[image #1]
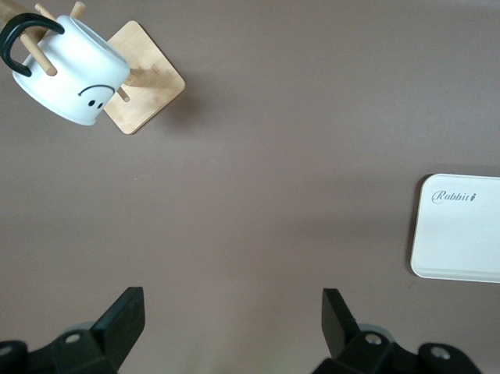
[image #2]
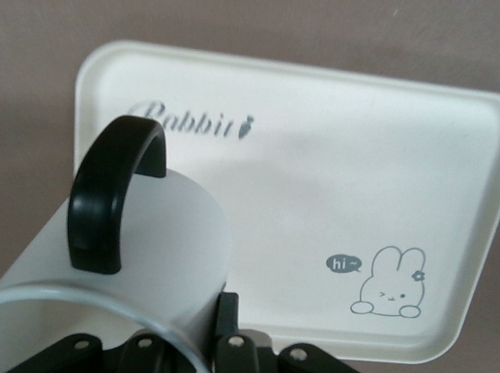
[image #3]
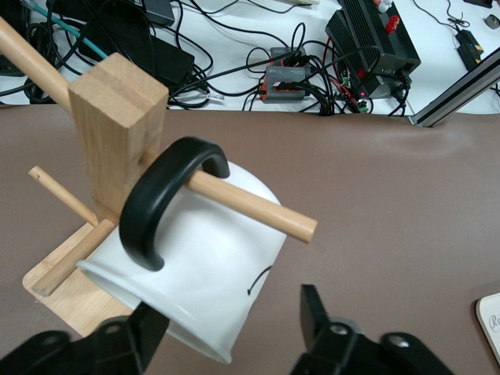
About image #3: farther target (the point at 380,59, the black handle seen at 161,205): the point at 380,59
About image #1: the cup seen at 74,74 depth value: 12.7 in
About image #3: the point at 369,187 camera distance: 24.1 in
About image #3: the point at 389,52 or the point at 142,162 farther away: the point at 389,52
